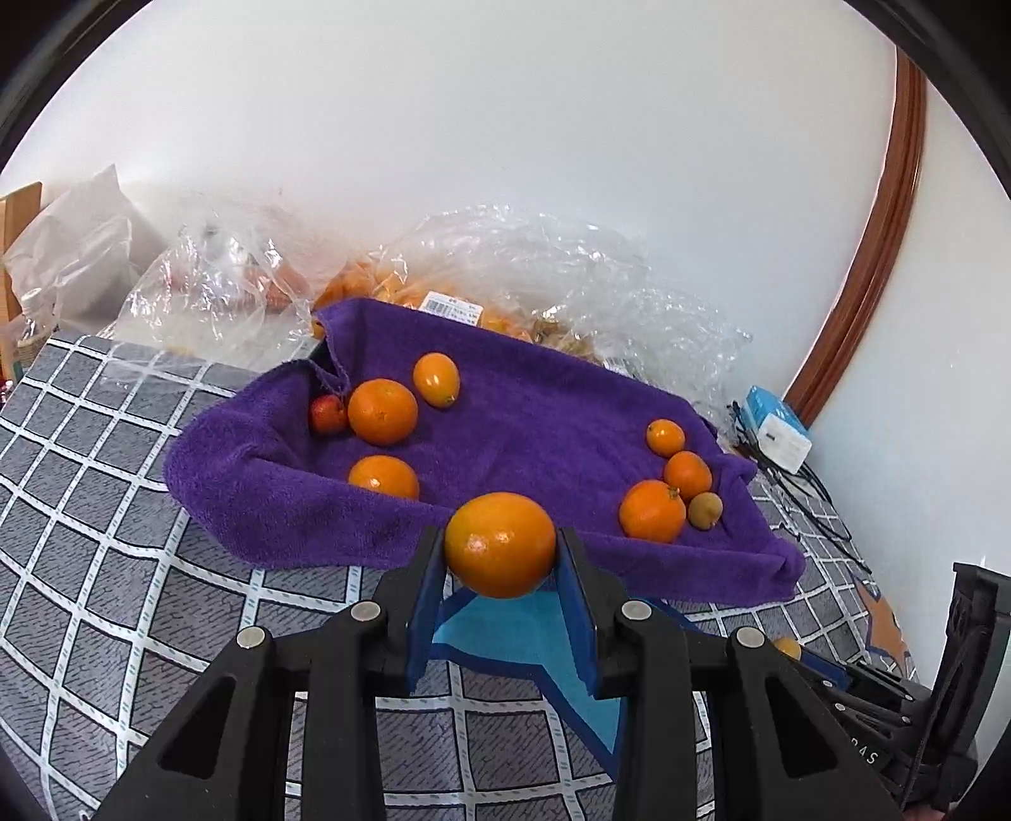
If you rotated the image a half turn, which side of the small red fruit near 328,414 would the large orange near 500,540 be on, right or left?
Left.

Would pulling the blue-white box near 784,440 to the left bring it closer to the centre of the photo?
Yes.

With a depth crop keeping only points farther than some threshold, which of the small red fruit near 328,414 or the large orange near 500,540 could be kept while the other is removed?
The small red fruit.

